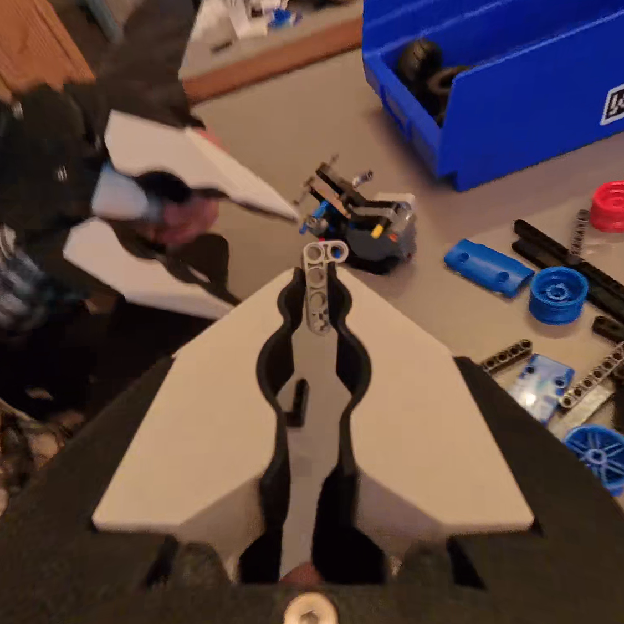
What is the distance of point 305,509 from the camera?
24.8 cm

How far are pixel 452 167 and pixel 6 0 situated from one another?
54.5 centimetres

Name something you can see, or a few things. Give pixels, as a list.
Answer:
- small grey L-shaped beam [320, 283]

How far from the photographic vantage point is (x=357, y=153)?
17.46 inches

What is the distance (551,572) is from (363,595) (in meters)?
0.03

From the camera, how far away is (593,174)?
1.104 feet

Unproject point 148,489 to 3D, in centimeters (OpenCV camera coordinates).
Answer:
(-2.4, 2.7, 6.8)

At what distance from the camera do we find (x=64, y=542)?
0.06 metres

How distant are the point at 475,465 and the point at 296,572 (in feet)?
0.64

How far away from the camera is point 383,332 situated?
10.2 centimetres

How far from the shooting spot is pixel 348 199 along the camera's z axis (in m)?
0.32

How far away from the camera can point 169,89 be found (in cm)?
274.8

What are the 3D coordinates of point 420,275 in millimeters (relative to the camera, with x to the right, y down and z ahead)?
(81, -27, 327)

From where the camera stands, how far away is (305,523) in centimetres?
24.3

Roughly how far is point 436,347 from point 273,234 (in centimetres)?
32.4
